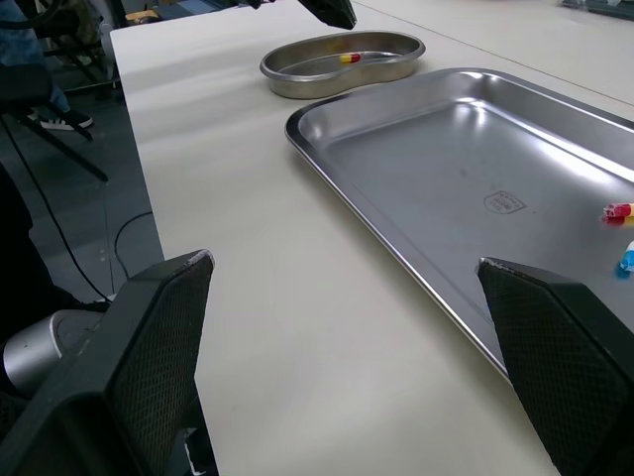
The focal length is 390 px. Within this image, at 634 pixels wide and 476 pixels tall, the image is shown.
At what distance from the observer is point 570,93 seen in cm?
35.5

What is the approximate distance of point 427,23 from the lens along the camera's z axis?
55.2 centimetres

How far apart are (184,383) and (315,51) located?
0.450 metres

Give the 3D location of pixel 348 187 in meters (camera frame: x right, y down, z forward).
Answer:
(0.018, -0.032, 0.230)

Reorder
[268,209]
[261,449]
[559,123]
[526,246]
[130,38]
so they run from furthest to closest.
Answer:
[130,38] > [559,123] > [268,209] > [526,246] > [261,449]

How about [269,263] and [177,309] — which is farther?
[269,263]

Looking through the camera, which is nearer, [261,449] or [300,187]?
[261,449]

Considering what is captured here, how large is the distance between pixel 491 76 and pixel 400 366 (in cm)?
28.2

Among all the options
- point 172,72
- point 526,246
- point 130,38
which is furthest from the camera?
point 130,38

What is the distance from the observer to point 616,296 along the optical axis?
0.611 feet

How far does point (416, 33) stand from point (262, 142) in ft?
1.088

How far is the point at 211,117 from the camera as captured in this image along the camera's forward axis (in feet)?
1.223

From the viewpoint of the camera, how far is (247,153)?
12.50 inches

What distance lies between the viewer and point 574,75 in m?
0.382

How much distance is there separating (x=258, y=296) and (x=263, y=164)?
0.436 ft

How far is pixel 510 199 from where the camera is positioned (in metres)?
0.245

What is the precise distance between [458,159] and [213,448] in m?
0.243

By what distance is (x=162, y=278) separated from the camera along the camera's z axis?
75 mm

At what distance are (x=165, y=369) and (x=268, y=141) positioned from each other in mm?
281

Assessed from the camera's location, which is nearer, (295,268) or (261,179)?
(295,268)

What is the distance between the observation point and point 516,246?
0.215 metres

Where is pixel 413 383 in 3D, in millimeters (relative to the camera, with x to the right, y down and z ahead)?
(41, 60, 163)

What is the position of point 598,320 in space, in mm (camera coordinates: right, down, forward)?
(49, 14, 66)
